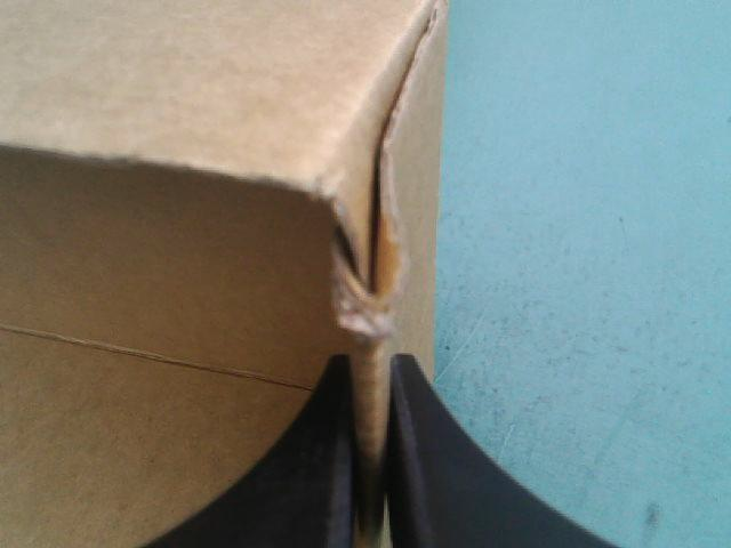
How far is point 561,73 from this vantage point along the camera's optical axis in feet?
1.122

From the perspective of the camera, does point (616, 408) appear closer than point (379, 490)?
No

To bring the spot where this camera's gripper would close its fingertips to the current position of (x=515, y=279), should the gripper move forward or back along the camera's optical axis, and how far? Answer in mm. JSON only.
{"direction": "forward", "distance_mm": 184}

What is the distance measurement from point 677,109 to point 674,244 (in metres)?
0.083

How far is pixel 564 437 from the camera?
281mm

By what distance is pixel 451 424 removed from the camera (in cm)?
9.0

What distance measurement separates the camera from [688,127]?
32.3cm

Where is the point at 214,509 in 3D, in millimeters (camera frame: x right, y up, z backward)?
(-18, -31, -67)

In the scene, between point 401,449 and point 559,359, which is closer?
point 401,449

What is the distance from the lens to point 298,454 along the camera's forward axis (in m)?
0.081

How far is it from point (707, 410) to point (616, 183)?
0.125 metres

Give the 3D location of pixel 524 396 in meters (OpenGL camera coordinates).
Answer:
(0.082, -0.076, -0.288)

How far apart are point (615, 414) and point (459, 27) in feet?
0.800

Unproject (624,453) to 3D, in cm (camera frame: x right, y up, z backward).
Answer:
(12.6, -10.0, -27.6)

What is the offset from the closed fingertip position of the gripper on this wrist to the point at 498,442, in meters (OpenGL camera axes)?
(0.066, -0.065, -0.161)

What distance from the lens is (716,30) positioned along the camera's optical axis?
0.340 metres

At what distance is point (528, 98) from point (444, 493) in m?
0.307

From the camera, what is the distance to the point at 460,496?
70 millimetres

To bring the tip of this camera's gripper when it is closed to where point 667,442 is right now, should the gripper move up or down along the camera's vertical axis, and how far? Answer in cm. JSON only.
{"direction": "down", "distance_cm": 6.2}

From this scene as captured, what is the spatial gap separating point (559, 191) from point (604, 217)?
0.028 m

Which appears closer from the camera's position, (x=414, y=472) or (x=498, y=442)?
(x=414, y=472)

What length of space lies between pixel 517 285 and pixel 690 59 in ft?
0.571

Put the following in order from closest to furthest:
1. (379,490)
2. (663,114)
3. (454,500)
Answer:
1. (454,500)
2. (379,490)
3. (663,114)

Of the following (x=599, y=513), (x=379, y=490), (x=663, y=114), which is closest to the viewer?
(x=379, y=490)

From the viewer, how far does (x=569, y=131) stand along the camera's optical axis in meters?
0.330

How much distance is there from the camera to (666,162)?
318 millimetres

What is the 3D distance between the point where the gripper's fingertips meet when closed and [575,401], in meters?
0.198
